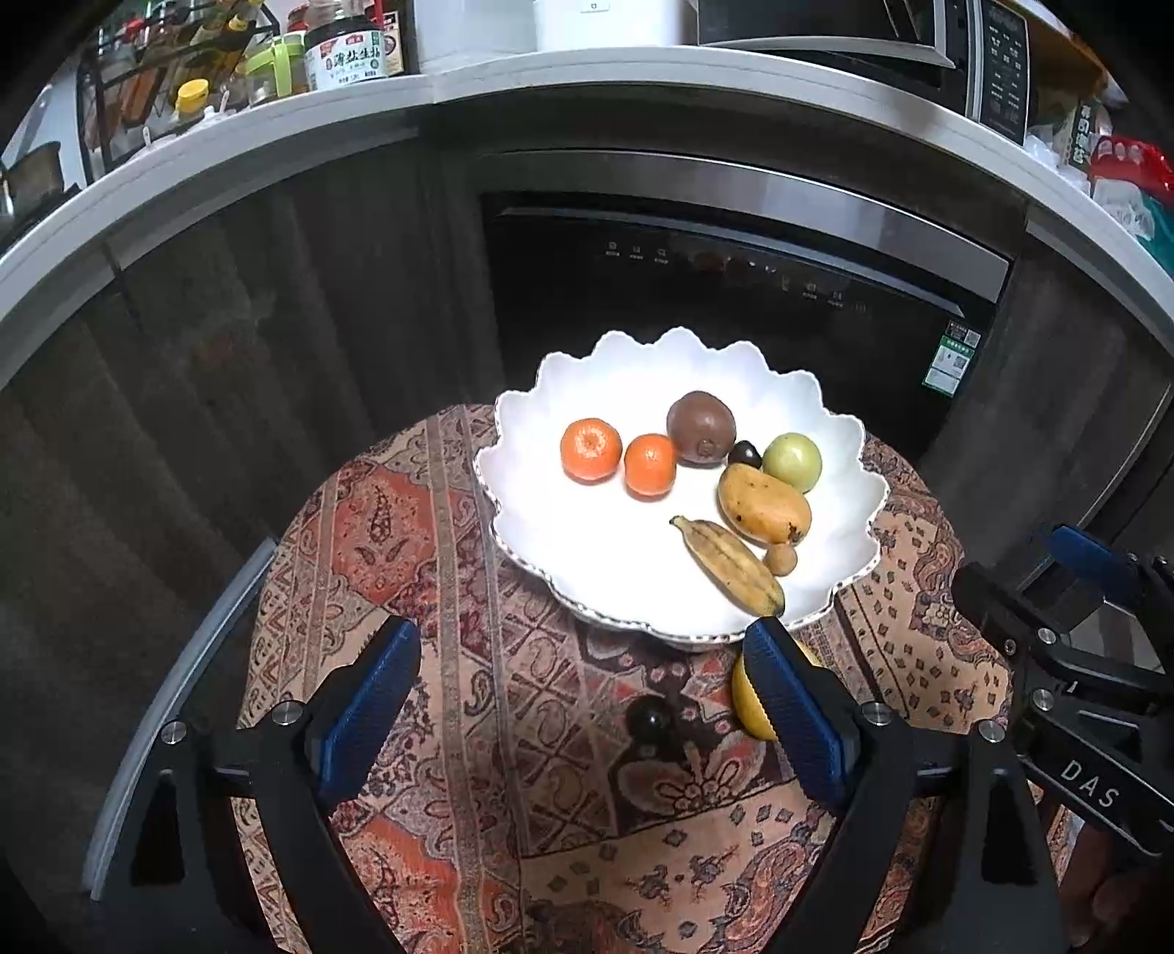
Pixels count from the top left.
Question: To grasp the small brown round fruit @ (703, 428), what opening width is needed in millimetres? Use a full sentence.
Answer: The width of the small brown round fruit @ (703, 428) is 54 millimetres.

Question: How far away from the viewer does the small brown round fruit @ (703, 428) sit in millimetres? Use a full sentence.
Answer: Looking through the camera, the small brown round fruit @ (703, 428) is about 330 millimetres away.

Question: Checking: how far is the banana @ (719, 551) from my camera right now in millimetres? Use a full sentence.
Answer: The photo places the banana @ (719, 551) at a depth of 278 millimetres.

